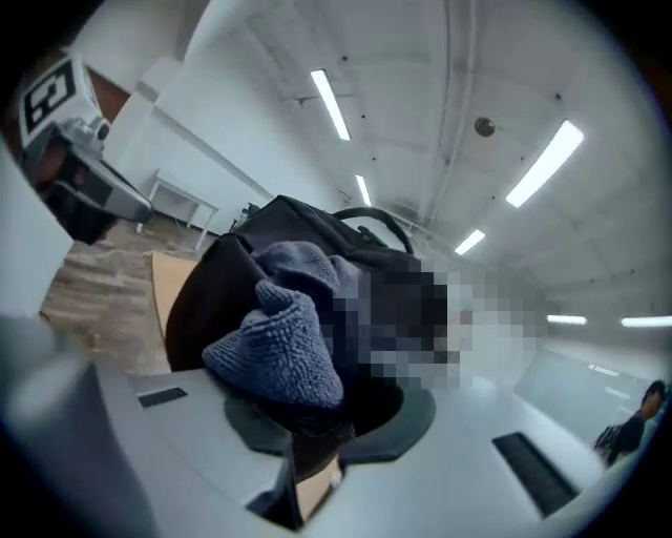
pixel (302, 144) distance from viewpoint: 318 cm
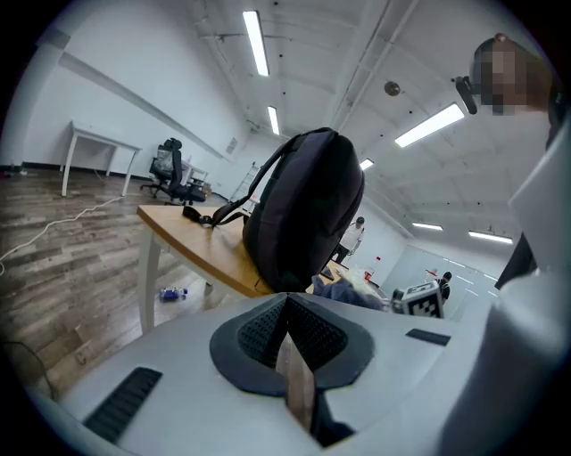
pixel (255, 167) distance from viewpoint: 484 cm
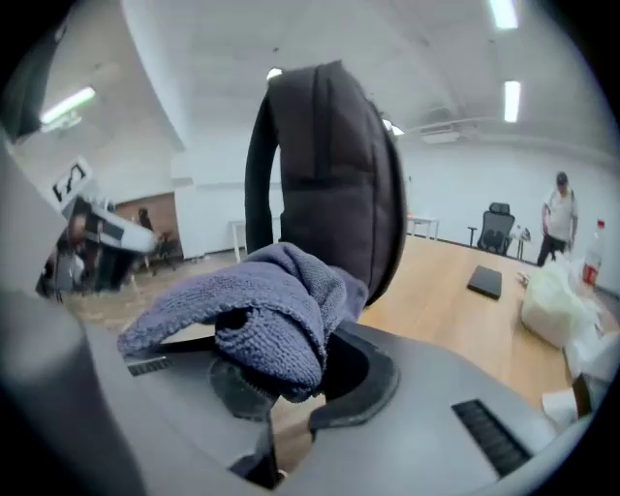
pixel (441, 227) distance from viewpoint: 320 cm
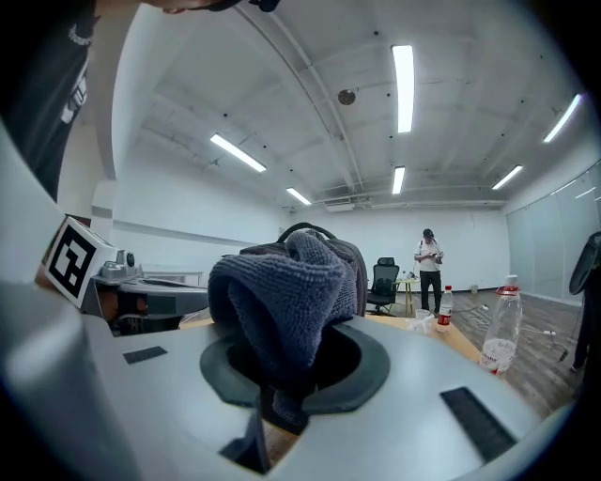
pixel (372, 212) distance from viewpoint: 441 cm
